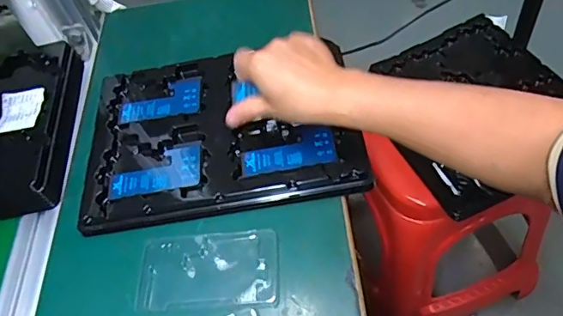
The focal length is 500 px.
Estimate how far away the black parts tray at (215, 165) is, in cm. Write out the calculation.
Edge pixels: (78, 212), (370, 163)
True size ≈ 32.1 cm
Size in pixels = √((370 − 78)² + (212 − 163)²) = 296 px
Distance from the camera = focal length × true size ÷ size in pixels = 500 × 32.1 ÷ 296 = 54.2 cm
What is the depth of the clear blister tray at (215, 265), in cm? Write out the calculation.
Edge pixels: (141, 274), (277, 267)
True size ≈ 12.5 cm
Size in pixels = √((277 − 141)² + (274 − 267)²) = 136 px
Distance from the camera = focal length × true size ÷ size in pixels = 500 × 12.5 ÷ 136 = 46.0 cm
